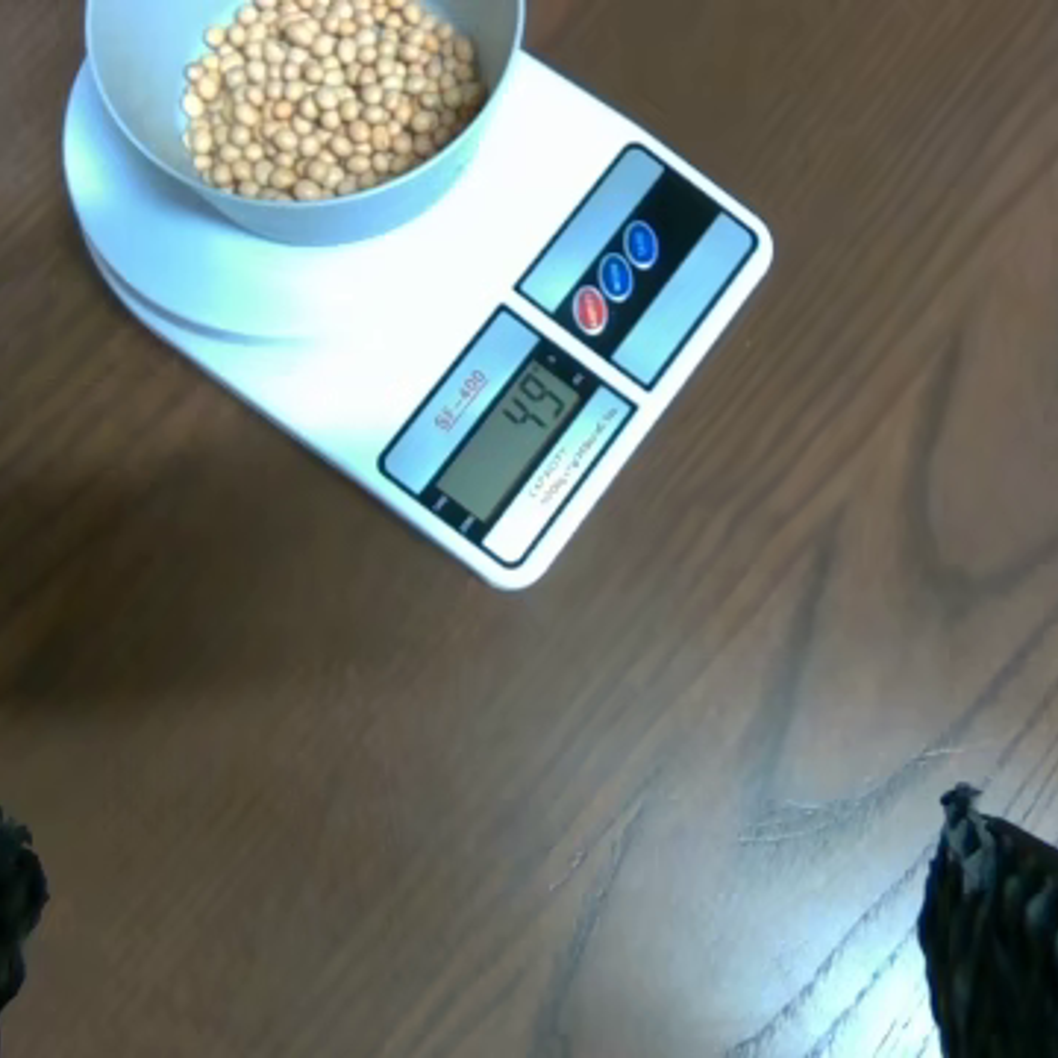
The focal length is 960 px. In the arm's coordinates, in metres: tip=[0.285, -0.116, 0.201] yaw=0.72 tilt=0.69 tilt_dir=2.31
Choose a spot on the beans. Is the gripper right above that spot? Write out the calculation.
Beans: at (324, 86)
Spot straight below the gripper: (491, 790)
Offset right in the picture ≈ -0.051 m
Offset up in the picture ≈ 0.207 m
Picture right, in the arm's axes = (cos(yaw), sin(yaw)) = (cos(0.72), sin(0.72)) = (0.752, 0.659)
Picture up, in the arm's axes = (-sin(yaw), cos(yaw)) = (-0.659, 0.752)
Move = offset right · picture right + offset up · picture up = -0.051 · (0.752, 0.659) + 0.207 · (-0.659, 0.752) = (-0.175, 0.122) m
New position = tip + move = (0.285, -0.116) + (-0.175, 0.122) = (0.110, 0.006) m
Length of the move = √((-0.175)² + 0.122²) = 0.213 m
Lined up (within 0.02 m)? 0.213 ≥ 0.02, so no
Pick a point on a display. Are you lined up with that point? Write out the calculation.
Display: at (515, 412)
Spot straight below the gripper: (491, 790)
Offset right in the picture ≈ 0.007 m
Offset up in the picture ≈ 0.117 m
Picture right, in the arm's axes = (cos(yaw), sin(yaw)) = (cos(0.72), sin(0.72)) = (0.752, 0.659)
Picture up, in the arm's axes = (-sin(yaw), cos(yaw)) = (-0.659, 0.752)
Move = offset right · picture right + offset up · picture up = 0.007 · (0.752, 0.659) + 0.117 · (-0.659, 0.752) = (-0.072, 0.093) m
New position = tip + move = (0.285, -0.116) + (-0.072, 0.093) = (0.213, -0.023) m
Length of the move = √((-0.072)² + 0.093²) = 0.118 m
Lined up (within 0.02 m)? 0.118 ≥ 0.02, so no
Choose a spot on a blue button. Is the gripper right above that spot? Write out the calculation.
Blue button: at (612, 271)
Spot straight below the gripper: (491, 790)
Offset right in the picture ≈ 0.039 m
Offset up in the picture ≈ 0.166 m
Picture right, in the arm's axes = (cos(yaw), sin(yaw)) = (cos(0.72), sin(0.72)) = (0.752, 0.659)
Picture up, in the arm's axes = (-sin(yaw), cos(yaw)) = (-0.659, 0.752)
Move = offset right · picture right + offset up · picture up = 0.039 · (0.752, 0.659) + 0.166 · (-0.659, 0.752) = (-0.080, 0.151) m
New position = tip + move = (0.285, -0.116) + (-0.080, 0.151) = (0.205, 0.035) m
Length of the move = √((-0.080)² + 0.151²) = 0.171 m
Lined up (within 0.02 m)? 0.171 ≥ 0.02, so no
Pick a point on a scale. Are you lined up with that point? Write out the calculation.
Scale: at (418, 324)
Spot straight below the gripper: (491, 790)
Offset right in the picture ≈ -0.024 m
Offset up in the picture ≈ 0.144 m
Picture right, in the arm's axes = (cos(yaw), sin(yaw)) = (cos(0.72), sin(0.72)) = (0.752, 0.659)
Picture up, in the arm's axes = (-sin(yaw), cos(yaw)) = (-0.659, 0.752)
Move = offset right · picture right + offset up · picture up = -0.024 · (0.752, 0.659) + 0.144 · (-0.659, 0.752) = (-0.113, 0.092) m
New position = tip + move = (0.285, -0.116) + (-0.113, 0.092) = (0.172, -0.024) m
Length of the move = √((-0.113)² + 0.092²) = 0.146 m
Lined up (within 0.02 m)? 0.146 ≥ 0.02, so no
